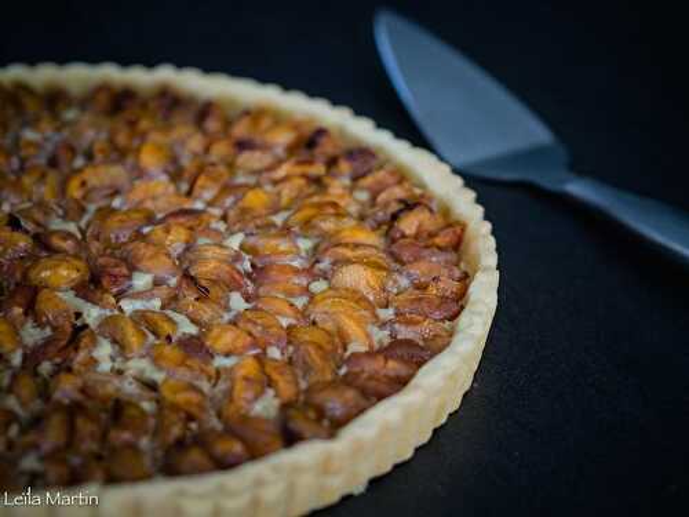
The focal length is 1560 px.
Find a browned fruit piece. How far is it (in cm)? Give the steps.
Position in the image: (356, 255)
Opposite edges: (319, 252), (387, 258)
Apparent size = sqrt((387 - 319)^2 + (258 - 252)^2) = 68 px
Physical size: about 2.8 cm
Distance = focal length * physical size / apparent size = 1560 * 2.8 / 68 = 64.2 cm
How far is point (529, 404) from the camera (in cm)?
62.5
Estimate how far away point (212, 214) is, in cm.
65.6
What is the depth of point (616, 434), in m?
0.61
